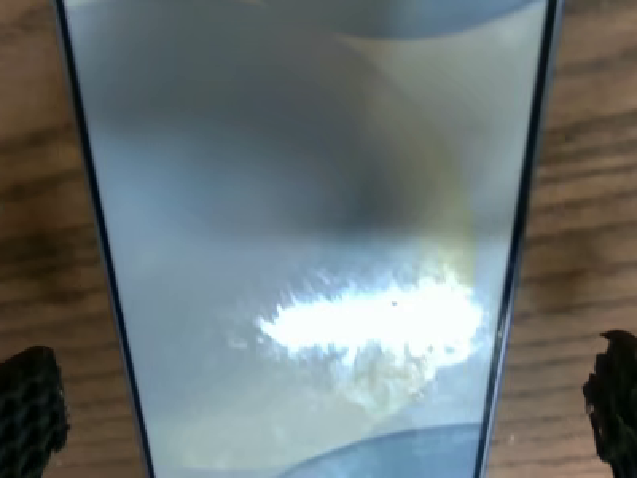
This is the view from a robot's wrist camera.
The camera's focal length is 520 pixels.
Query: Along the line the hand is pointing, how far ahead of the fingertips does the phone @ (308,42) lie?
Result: 0.5 in
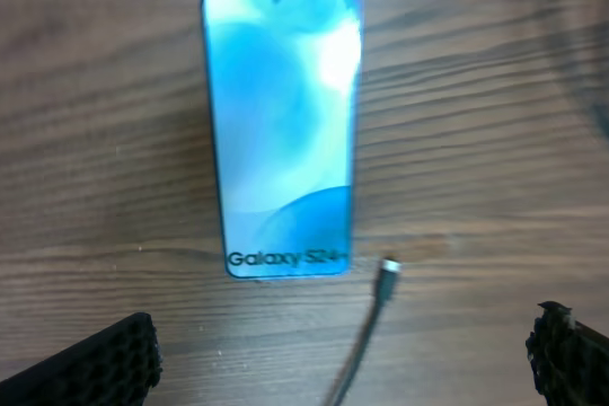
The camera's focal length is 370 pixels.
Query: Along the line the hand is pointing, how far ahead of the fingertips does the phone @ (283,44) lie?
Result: 5.0 in
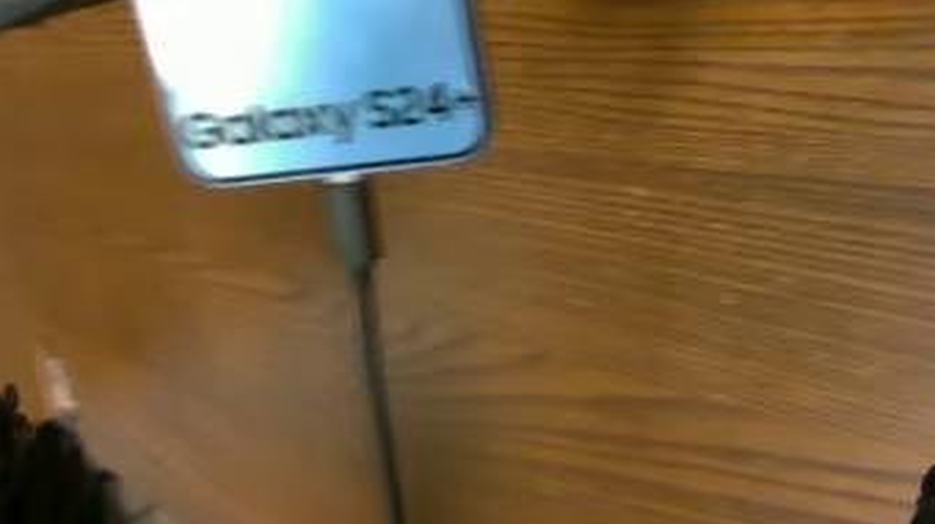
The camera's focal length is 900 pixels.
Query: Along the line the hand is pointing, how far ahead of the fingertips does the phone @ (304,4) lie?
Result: 4.4 in
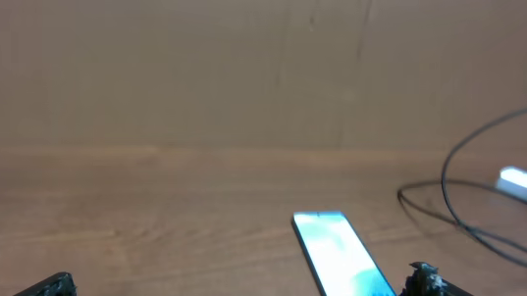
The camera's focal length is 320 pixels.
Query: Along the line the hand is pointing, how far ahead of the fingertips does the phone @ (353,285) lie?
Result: 7.1 in
